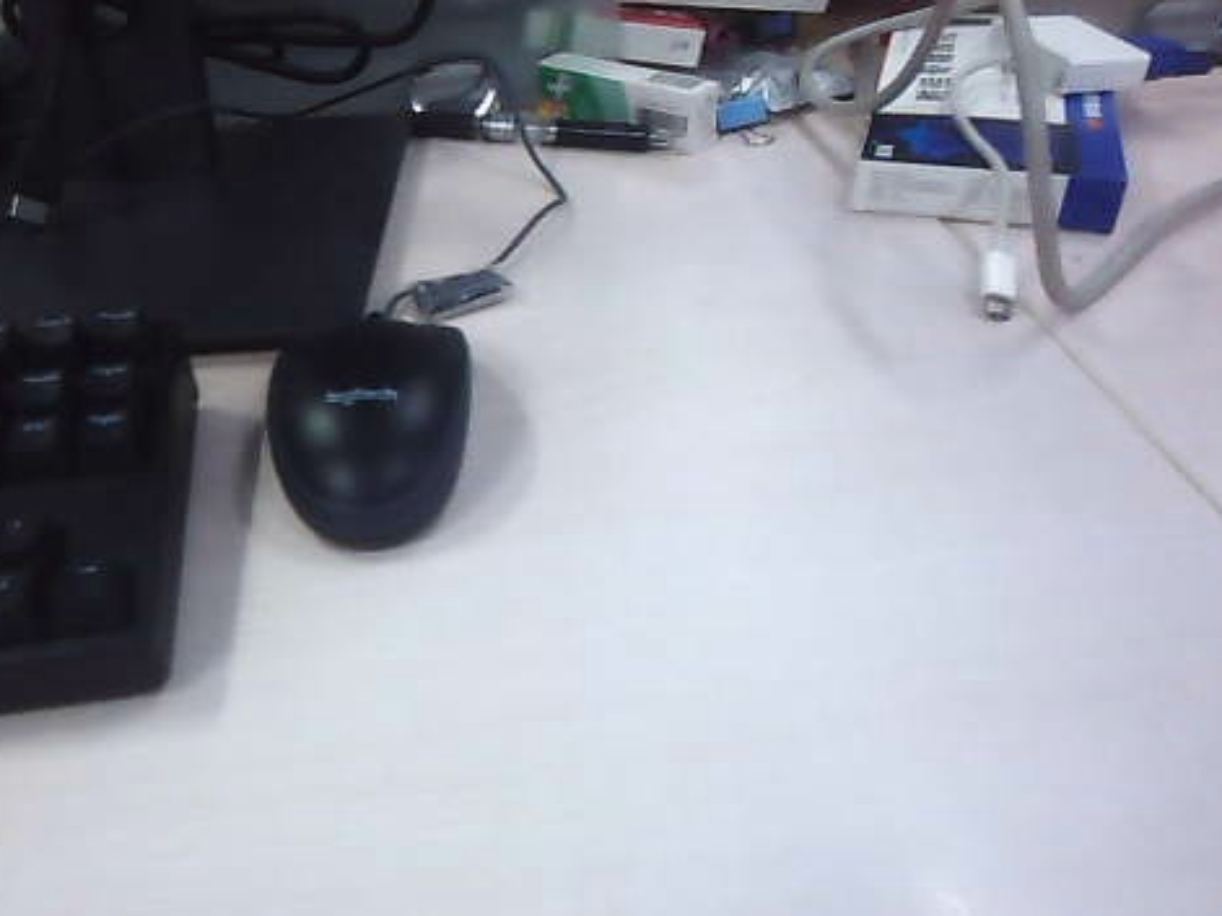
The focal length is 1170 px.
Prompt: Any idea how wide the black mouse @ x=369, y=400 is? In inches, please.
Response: Looks like 2.2 inches.

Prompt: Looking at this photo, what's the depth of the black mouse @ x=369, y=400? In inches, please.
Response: That's 12.9 inches.

